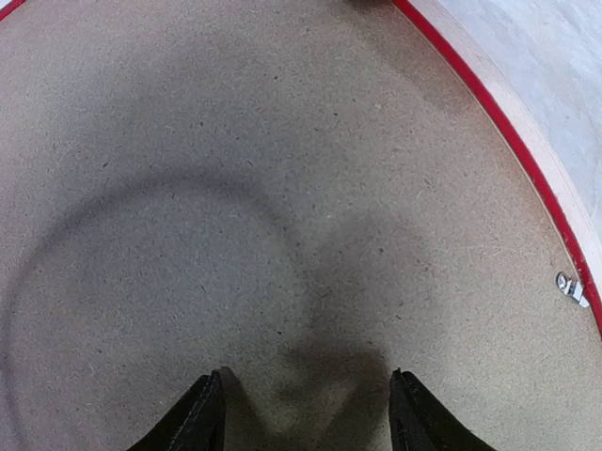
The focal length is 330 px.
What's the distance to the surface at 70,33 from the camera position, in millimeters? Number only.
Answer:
127
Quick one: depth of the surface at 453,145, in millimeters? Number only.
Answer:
116
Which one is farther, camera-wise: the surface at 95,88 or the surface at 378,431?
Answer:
surface at 95,88
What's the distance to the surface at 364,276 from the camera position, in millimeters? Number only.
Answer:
106
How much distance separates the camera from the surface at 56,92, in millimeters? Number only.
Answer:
120
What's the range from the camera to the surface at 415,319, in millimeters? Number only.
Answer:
104
